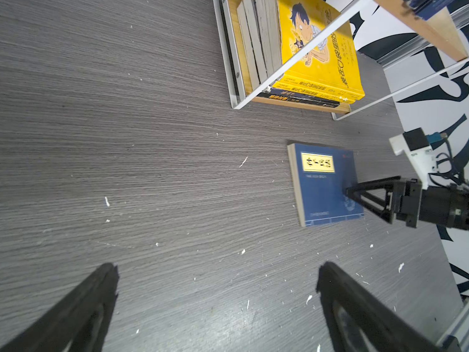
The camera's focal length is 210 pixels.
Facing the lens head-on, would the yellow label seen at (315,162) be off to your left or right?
Left
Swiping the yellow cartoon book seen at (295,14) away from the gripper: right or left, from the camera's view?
Right
